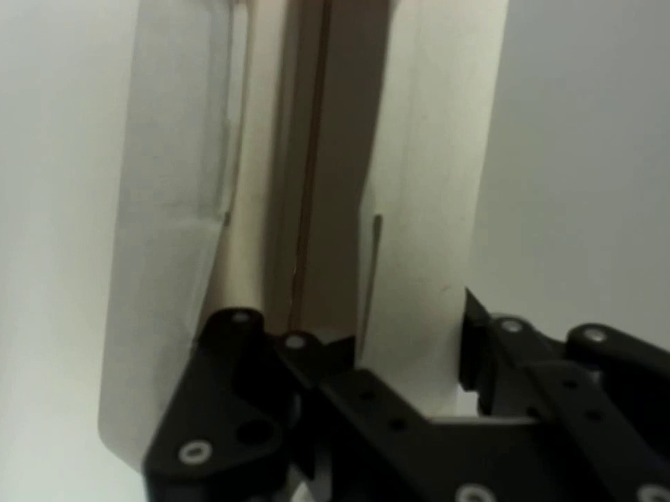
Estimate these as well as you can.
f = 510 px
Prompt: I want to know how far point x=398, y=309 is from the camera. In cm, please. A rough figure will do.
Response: 12 centimetres

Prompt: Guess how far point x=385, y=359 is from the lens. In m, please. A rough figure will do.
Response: 0.12 metres

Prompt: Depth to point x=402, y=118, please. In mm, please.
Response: 114 millimetres

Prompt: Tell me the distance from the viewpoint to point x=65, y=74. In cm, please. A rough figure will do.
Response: 14 centimetres

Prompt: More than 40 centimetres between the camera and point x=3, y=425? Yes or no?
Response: no

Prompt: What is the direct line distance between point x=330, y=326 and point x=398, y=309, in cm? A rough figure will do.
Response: 4 centimetres

